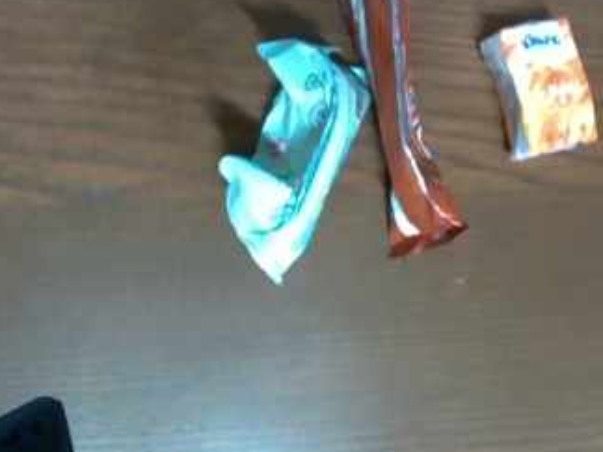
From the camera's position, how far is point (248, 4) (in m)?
0.331

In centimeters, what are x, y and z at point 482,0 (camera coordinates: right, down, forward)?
(11.1, -13.7, 35.7)

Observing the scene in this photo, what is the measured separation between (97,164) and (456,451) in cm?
25.8

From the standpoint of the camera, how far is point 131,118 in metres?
0.320

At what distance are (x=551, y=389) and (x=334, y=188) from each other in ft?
0.608

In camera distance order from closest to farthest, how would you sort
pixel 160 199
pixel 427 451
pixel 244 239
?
pixel 244 239 → pixel 160 199 → pixel 427 451

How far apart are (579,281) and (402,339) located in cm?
12.3

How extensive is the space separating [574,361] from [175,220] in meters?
0.256

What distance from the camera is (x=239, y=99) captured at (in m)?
0.330

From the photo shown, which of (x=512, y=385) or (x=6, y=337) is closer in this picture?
(x=6, y=337)

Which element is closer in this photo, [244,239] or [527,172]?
[244,239]

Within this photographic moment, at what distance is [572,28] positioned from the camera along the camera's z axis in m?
0.369

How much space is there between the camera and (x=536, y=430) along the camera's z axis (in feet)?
1.186

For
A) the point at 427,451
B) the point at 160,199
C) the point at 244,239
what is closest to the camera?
the point at 244,239

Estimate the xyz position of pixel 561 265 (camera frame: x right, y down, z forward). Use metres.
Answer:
(0.163, 0.025, 0.366)

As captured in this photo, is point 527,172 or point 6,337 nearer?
point 6,337

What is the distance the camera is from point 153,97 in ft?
1.057

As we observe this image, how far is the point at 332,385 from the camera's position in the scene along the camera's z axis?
13.32 inches

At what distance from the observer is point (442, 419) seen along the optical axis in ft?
1.149

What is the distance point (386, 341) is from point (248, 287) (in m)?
0.085

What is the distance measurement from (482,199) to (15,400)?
273 millimetres

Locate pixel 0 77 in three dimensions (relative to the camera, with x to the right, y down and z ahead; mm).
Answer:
(-147, -73, 309)

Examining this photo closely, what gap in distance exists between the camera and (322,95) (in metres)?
0.292
